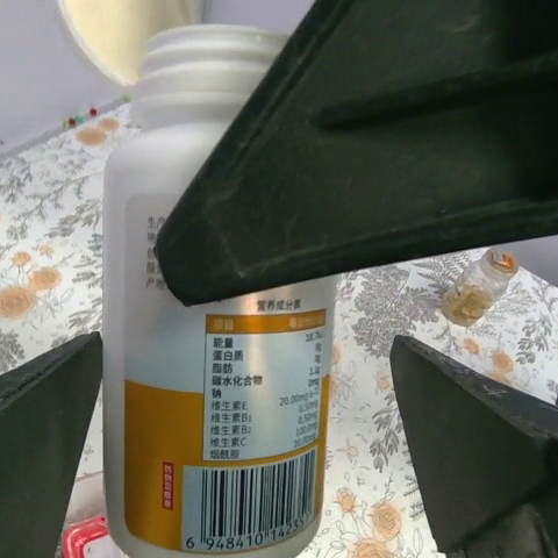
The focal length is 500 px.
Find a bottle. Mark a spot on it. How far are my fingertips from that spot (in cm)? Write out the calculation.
Where the fingertips would meet: at (244, 347), depth ≈ 14.9 cm
Bottle: at (480, 285), depth ≈ 57.3 cm
Forward = object depth - fingertip depth = 57.3 - 14.9 = 42.4 cm
Right of the fingertips ≈ 26.5 cm
Down from the fingertips ≈ -1.7 cm
Straight-line distance = √(forward² + right² + down²) = √(42.4² + 26.5² + (-1.7)²) = 50.0 cm
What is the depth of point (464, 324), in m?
0.613
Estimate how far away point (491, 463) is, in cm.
8.8
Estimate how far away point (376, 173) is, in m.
0.077
